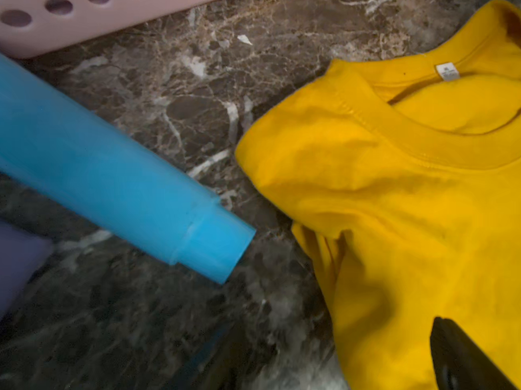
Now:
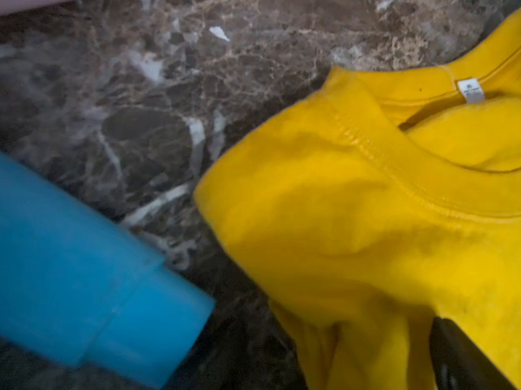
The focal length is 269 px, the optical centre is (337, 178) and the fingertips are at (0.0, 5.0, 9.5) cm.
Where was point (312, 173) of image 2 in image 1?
[320, 134]
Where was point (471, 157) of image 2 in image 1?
[447, 124]
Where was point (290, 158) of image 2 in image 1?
[302, 123]
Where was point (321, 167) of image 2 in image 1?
[326, 129]
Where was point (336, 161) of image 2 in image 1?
[337, 125]
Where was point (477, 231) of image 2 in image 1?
[451, 177]
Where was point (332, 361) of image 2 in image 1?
[341, 269]
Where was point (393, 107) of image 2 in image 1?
[382, 88]
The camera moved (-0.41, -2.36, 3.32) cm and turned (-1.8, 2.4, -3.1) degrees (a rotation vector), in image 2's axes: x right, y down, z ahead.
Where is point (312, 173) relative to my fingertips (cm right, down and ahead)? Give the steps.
Same point in image 1: (320, 134)
Lens distortion: small
With the camera's turn undone = (320, 134) rotated by (1.8, -2.4, 3.1) degrees = (311, 124)
Shift in y = 124 − 173 = -49 px
Pixels from centre = 124 − 178 = -54 px
Depth = (focal length × move down − pixels from centre × move ahead) / shift = (269 × (-2.36) − (-54) × 3.32) / (-49) = (-634.84 − (-179.28)) / (-49) = -455.56 / (-49) = 9.3 cm
Right of the camera = (x − centre x) × depth / focal length = (312 − 337) × 9.3 / 269 = -0.9 cm
Down from the camera = (y − centre y) × depth / focal length = (173 − 178) × 9.3 / 269 = -0.2 cm
Offset = (right, down, depth) − fingertips = (-0.9, -0.2, 9.3) − (0.0, 5.0, 9.5) = (-0.9, -5.2, -0.2) cm
If I closed now, would that point be between the fingertips? no
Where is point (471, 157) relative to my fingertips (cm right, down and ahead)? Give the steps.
Same point in image 1: (447, 124)
Lens distortion: small
With the camera's turn undone = (447, 124) rotated by (1.8, -2.4, 3.1) degrees = (438, 122)
Shift in y = 122 − 157 = -35 px
Pixels from centre = 122 − 178 = -56 px
Depth = (focal length × move down − pixels from centre × move ahead) / shift = (269 × (-2.36) − (-56) × 3.32) / (-35) = (-634.84 − (-185.92)) / (-35) = -448.92 / (-35) = 12.8 cm
Right of the camera = (x − centre x) × depth / focal length = (471 − 337) × 12.8 / 269 = 6.4 cm
Down from the camera = (y − centre y) × depth / focal length = (157 − 178) × 12.8 / 269 = -1.0 cm
Offset = (right, down, depth) − fingertips = (6.4, -1.0, 12.8) − (0.0, 5.0, 9.5) = (6.4, -6.0, 3.3) cm
If I closed now, would that point be between the fingertips? no
